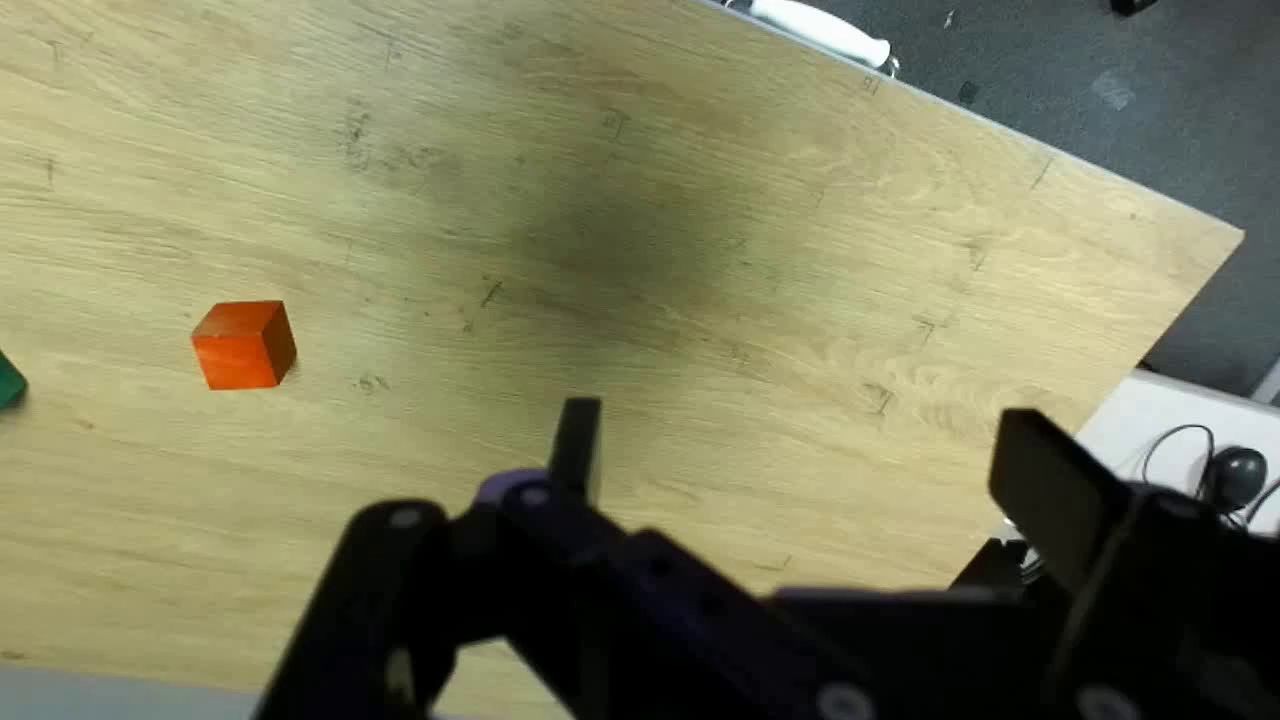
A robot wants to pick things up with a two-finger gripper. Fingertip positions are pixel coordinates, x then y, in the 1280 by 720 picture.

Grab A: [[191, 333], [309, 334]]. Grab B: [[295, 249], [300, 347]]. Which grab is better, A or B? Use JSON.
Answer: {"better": "A", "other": "finger_hits_object"}

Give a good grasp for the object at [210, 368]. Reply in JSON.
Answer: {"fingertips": [[182, 348], [320, 324]]}

